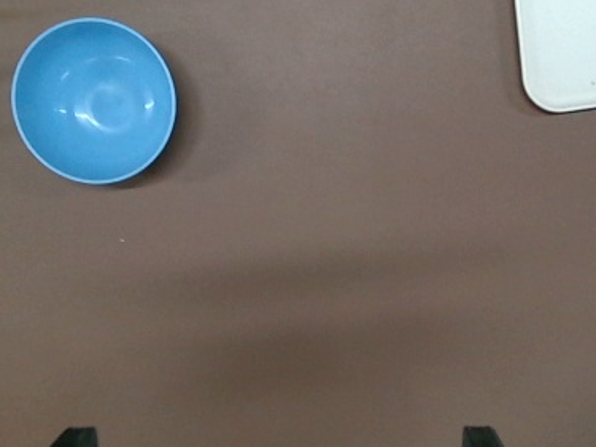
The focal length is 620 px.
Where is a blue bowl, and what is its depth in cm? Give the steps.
Position in the image: (91, 85)
Edge pixels: (93, 18), (93, 183)
Span in pixels = 183 - 18 = 165 px
Actual span ≈ 13.9 cm
Depth = focal length * actual span / span in pixels = 620 * 13.9 / 165 = 52.2 cm
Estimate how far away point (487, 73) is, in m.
0.558
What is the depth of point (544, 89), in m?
0.557
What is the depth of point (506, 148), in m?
0.566
